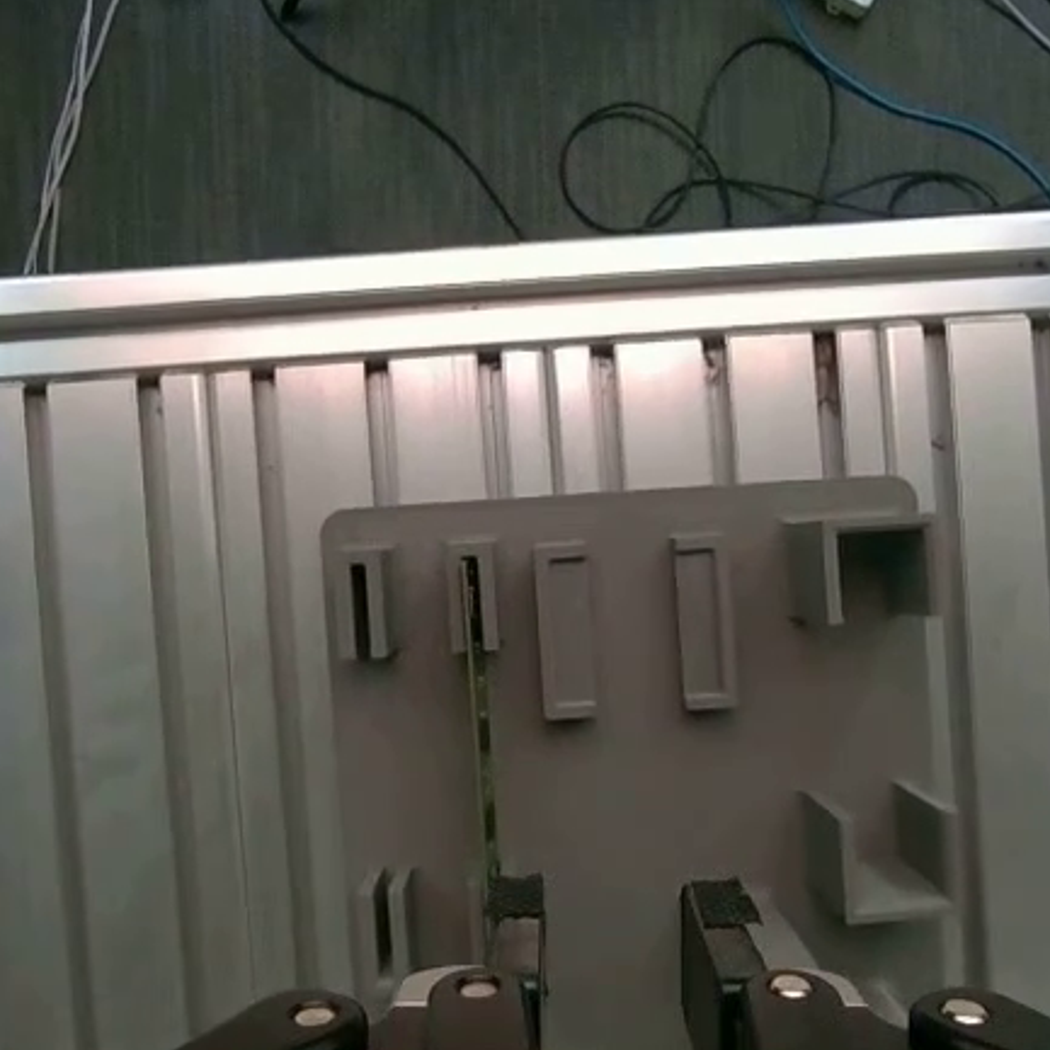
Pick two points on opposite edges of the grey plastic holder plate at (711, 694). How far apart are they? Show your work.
Physical size ≈ 20.3 cm
Opposite edges: (346, 821), (929, 782)
Size in the image = √((929 - 346)² + (821 - 782)²) = 584 px
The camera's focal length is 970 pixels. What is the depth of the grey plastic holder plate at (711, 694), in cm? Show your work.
Distance from the camera = focal length · physical size / size in the image = 970 · 20.3 / 584 = 33.7 cm
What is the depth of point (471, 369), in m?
0.338
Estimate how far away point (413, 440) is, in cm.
33.7
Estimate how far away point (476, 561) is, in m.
0.311
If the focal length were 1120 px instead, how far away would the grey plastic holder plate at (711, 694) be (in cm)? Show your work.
Distance from the camera = focal length · physical size / size in the image = 1120 · 20.3 / 584 = 38.9 cm
